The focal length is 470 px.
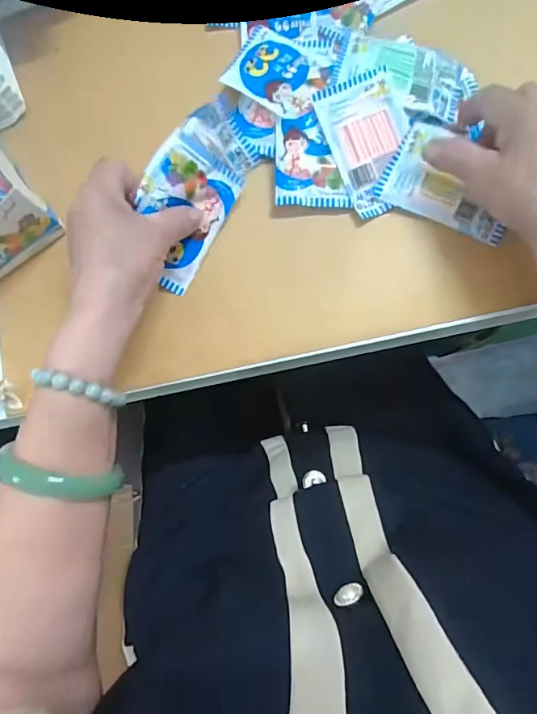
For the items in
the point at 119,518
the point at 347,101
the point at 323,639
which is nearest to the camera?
the point at 323,639

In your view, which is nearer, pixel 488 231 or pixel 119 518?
pixel 488 231

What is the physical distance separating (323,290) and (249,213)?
0.282 ft

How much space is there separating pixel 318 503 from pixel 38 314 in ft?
0.885

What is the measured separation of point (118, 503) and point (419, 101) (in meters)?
0.489

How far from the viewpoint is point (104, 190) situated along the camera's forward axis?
11.93 inches

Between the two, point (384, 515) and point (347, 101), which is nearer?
point (384, 515)

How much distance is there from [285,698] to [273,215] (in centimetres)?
31.3

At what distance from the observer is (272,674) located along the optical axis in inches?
8.14

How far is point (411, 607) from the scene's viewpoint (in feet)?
0.735

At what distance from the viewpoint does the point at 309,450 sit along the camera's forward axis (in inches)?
16.59

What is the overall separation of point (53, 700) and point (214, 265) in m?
0.295

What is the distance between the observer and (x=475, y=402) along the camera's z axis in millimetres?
965

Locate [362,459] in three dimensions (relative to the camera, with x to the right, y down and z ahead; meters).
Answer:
(0.080, 0.087, 0.394)

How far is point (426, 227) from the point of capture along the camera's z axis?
36.5 centimetres

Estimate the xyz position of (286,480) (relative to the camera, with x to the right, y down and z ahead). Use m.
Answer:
(0.015, 0.105, 0.395)

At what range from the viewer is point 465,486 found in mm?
373

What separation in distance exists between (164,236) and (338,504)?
0.222 metres

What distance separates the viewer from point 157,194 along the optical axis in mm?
335

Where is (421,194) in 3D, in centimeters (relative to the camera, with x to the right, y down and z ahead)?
(11.9, -12.5, 36.2)

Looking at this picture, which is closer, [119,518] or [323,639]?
[323,639]

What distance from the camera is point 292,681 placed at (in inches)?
8.00

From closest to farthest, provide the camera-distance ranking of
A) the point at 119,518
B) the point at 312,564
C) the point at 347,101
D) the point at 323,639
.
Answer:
the point at 323,639 < the point at 312,564 < the point at 347,101 < the point at 119,518
